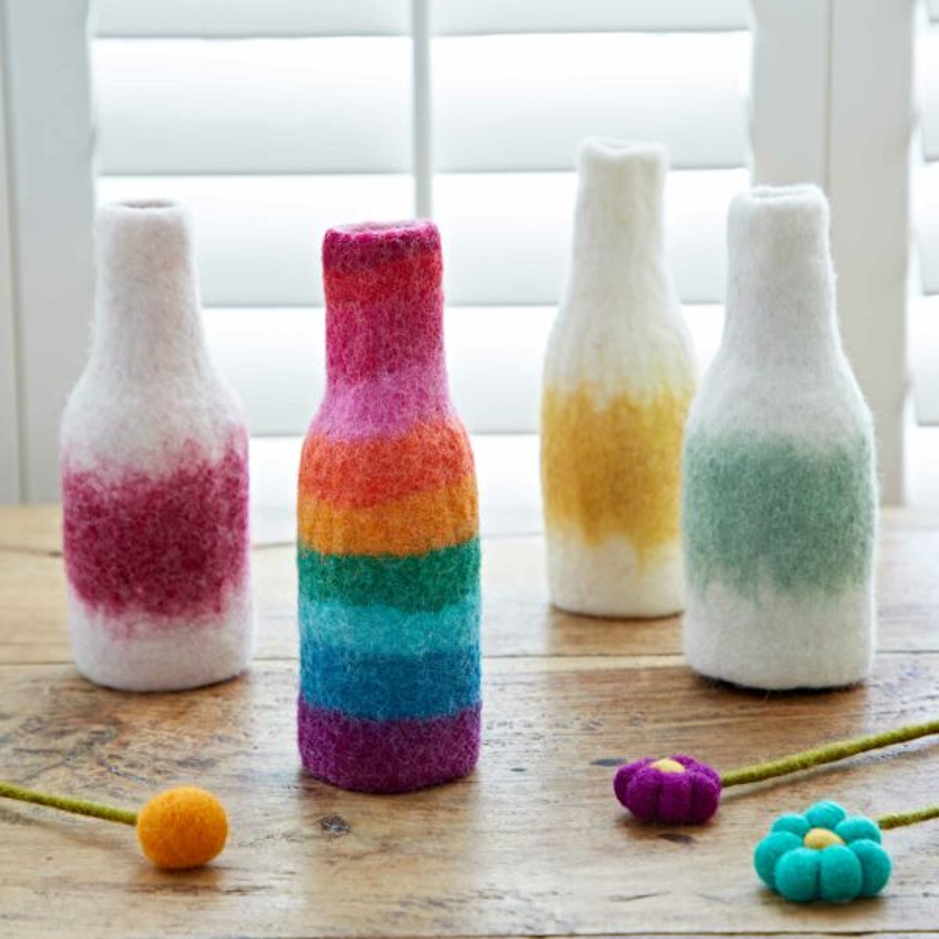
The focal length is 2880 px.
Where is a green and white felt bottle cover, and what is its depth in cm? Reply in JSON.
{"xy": [781, 468], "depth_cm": 109.4}
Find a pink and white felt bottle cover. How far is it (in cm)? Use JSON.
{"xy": [155, 474], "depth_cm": 110.2}
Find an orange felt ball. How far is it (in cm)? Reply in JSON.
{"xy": [182, 828], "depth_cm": 96.1}
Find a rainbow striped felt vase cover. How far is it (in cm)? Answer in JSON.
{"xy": [387, 528], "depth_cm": 100.7}
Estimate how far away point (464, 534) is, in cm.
102.5
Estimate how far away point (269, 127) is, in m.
1.378
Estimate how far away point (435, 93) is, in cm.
137.6
